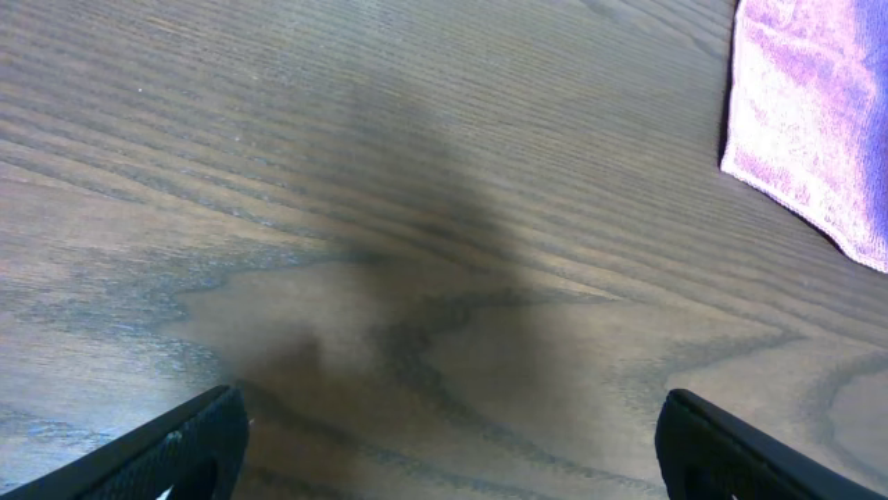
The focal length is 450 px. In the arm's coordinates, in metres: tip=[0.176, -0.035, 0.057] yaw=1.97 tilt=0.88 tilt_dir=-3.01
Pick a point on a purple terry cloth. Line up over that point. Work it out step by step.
Purple terry cloth: pixel (806, 152)
Where the gripper would land: (381, 416)
Error right in the image ≈ 0.264 m
Error up in the image ≈ 0.163 m
Image right, in the arm's axes = (cos(yaw), sin(yaw)) = (cos(1.97), sin(1.97)) = (-0.389, 0.921)
Image up, in the arm's axes = (-sin(yaw), cos(yaw)) = (-0.921, -0.389)
Move = error right * image right + error up * image up = 0.264 * (-0.389, 0.921) + 0.163 * (-0.921, -0.389) = (-0.253, 0.180) m
New position = tip + move = (0.176, -0.035) + (-0.253, 0.180) = (-0.077, 0.145) m
Distance to move = sqrt((-0.253)^2 + 0.180^2) = 0.310 m
Lined up before moving (within 0.02 m)? 0.310 >= 0.02, so no
